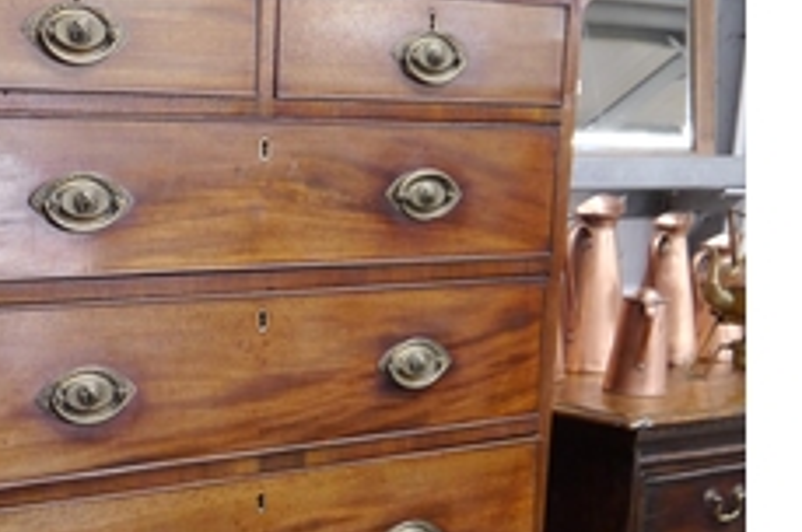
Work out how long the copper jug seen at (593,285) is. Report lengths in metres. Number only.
0.27

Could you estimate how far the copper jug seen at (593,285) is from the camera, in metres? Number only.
3.20

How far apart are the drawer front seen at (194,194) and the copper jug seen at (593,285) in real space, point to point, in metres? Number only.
1.11

